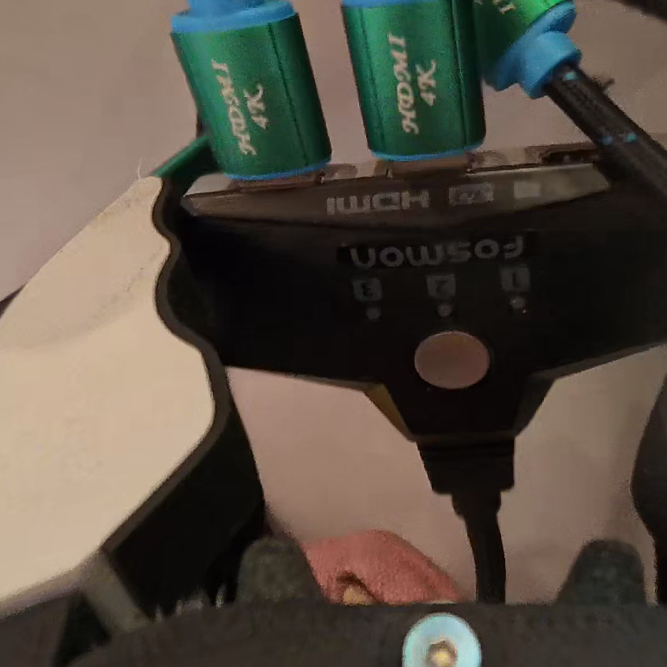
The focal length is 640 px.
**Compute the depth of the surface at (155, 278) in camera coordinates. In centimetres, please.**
~9.9 cm.

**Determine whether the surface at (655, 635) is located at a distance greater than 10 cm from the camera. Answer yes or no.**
No.

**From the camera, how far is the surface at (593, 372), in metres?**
~0.213 m.

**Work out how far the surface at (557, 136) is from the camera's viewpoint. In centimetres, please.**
~20.6 cm.

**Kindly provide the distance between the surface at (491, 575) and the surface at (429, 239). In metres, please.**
~0.091 m.

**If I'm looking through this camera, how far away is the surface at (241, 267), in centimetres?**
~11.8 cm.

